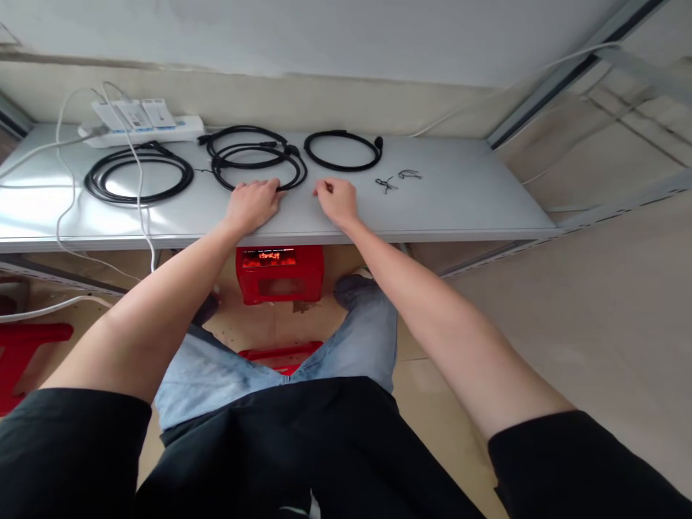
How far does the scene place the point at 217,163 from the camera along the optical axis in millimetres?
408

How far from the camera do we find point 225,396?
40.6cm

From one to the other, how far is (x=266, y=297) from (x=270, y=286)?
4.79 inches

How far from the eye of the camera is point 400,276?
28.2 cm

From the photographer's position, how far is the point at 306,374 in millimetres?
505

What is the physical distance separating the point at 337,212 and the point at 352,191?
5.8 centimetres

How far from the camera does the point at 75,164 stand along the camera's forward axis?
0.35m

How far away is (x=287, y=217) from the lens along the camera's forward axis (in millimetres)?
413

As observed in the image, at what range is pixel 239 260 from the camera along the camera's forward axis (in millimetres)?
644

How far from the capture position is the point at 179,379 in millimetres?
399

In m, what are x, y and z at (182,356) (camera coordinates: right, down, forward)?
(-0.340, 0.267, 0.431)

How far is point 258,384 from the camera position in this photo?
0.46m

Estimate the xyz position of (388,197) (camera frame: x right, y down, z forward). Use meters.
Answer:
(0.084, -0.170, 0.489)

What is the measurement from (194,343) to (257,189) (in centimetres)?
45.9

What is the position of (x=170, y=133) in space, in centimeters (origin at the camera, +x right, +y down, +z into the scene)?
(-36.1, -34.8, 42.2)
